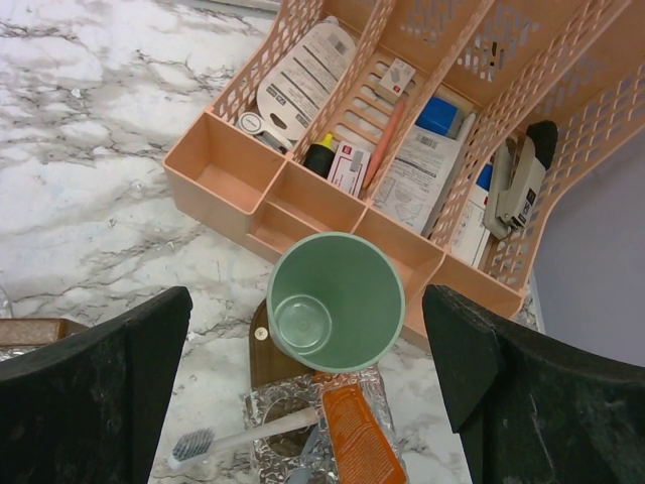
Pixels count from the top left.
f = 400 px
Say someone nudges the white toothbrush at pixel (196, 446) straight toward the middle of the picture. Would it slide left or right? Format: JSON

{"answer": "right"}

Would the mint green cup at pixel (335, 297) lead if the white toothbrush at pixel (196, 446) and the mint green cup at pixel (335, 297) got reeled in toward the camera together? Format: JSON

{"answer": "no"}

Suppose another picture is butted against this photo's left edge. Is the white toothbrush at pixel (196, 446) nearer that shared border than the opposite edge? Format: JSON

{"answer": "yes"}

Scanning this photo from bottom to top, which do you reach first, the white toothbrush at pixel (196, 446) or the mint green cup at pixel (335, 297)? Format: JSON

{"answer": "the white toothbrush"}

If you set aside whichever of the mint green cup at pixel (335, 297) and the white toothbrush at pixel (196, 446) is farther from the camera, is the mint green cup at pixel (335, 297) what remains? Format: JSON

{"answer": "no"}

